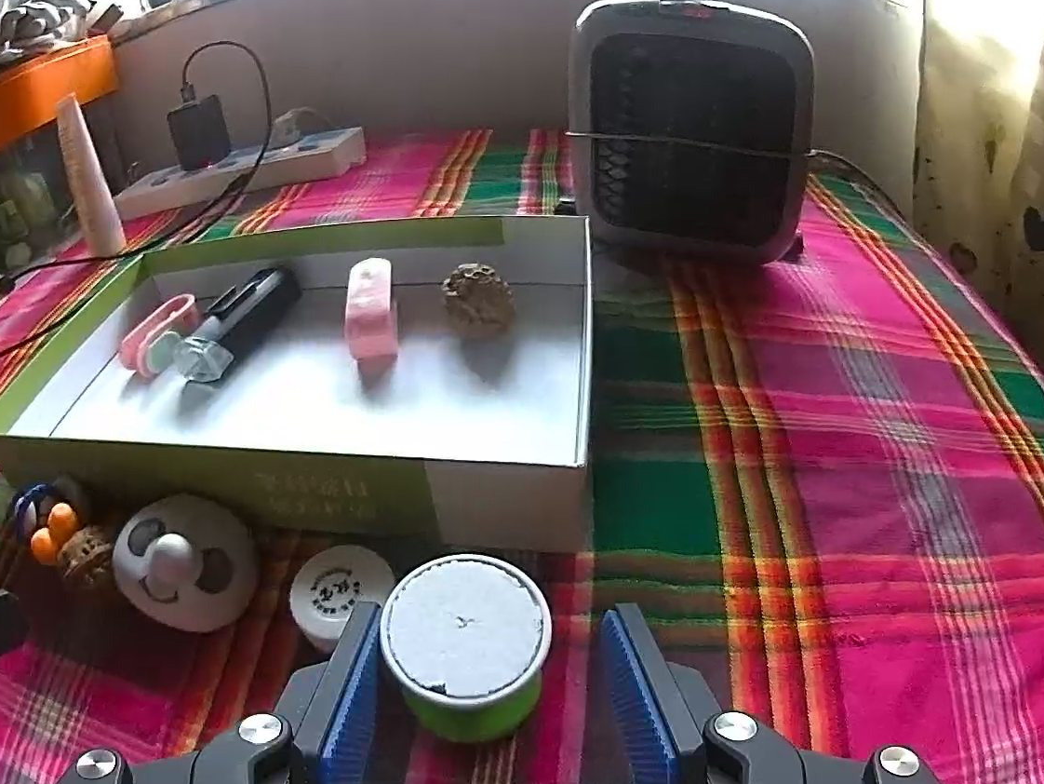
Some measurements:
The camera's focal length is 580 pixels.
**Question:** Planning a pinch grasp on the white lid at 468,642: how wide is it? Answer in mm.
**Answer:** 33 millimetres

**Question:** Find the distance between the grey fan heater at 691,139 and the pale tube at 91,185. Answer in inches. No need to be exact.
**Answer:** Around 17 inches, point to point.

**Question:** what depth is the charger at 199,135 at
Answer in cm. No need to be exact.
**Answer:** Roughly 41 centimetres from the viewpoint.

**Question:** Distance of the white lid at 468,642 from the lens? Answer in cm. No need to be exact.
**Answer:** 11 centimetres or so.

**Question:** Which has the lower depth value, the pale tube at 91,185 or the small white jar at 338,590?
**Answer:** The small white jar.

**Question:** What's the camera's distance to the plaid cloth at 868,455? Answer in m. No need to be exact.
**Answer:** 0.17 metres.

